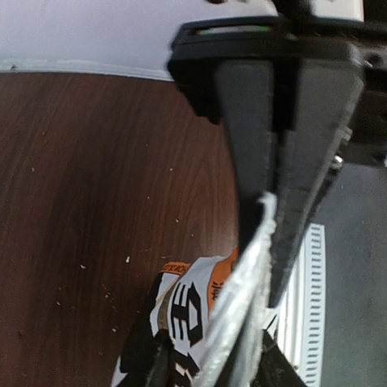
the bag at pixel (186, 323) lateral offset from the gripper axis	1.5 centimeters to the left
the bag at pixel (186, 323) forward offset from the fingertips along the approach axis	4.8 centimeters
